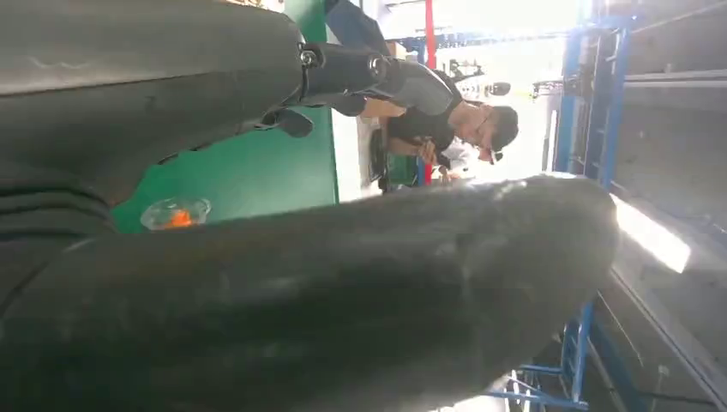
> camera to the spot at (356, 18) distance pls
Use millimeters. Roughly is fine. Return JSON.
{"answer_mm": 841}
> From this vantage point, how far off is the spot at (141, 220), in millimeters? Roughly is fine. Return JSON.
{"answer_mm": 380}
